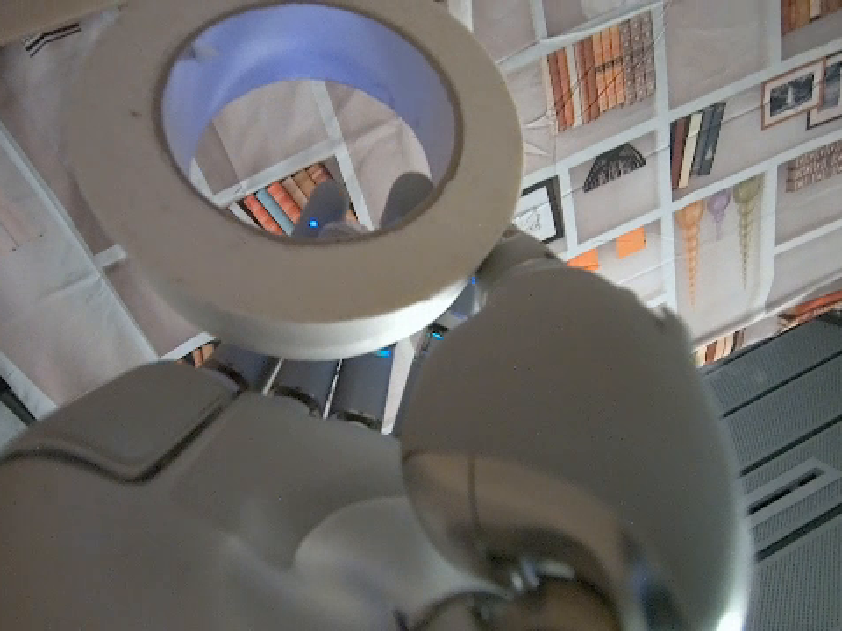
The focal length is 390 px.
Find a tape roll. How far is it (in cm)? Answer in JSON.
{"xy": [302, 298], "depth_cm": 7.9}
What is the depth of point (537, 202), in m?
0.631
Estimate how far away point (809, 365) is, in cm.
150.2
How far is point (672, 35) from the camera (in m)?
0.579
